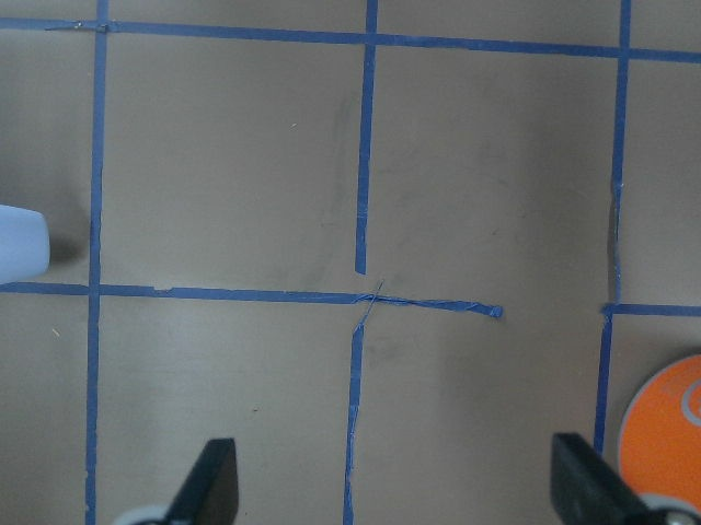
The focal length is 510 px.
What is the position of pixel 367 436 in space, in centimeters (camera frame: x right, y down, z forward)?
(1.5, 16.4, 48.3)

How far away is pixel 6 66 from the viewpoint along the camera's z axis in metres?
0.453

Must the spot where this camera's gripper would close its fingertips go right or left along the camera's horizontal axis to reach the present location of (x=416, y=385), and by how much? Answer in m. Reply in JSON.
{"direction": "right", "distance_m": 0.049}

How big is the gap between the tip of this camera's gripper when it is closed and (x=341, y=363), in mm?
320

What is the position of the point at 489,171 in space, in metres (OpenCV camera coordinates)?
(0.127, -0.086, 0.471)

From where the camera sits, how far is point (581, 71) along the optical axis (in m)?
0.467

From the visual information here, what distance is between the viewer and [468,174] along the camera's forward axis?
1.543ft

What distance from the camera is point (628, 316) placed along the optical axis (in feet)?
1.581

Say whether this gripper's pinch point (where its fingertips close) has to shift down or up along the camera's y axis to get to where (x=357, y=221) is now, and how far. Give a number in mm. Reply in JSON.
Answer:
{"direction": "up", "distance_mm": 97}

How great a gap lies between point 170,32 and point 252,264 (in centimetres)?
22.1

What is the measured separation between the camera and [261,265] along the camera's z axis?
470mm

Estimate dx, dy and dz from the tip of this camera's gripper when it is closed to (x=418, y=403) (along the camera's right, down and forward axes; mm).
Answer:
(51, 74, 322)

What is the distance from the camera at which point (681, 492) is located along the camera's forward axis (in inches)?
17.92

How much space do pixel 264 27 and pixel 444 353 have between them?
0.341 meters

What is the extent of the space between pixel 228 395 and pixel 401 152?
0.911 ft

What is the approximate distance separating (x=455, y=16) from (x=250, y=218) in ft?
0.857

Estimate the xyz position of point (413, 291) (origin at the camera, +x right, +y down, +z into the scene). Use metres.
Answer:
(0.058, 0.025, 0.475)

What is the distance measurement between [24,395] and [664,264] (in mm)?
613

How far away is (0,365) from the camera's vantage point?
469 millimetres

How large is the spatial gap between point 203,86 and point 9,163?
18.9cm

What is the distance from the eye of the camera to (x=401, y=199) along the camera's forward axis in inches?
18.50

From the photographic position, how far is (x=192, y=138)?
461mm
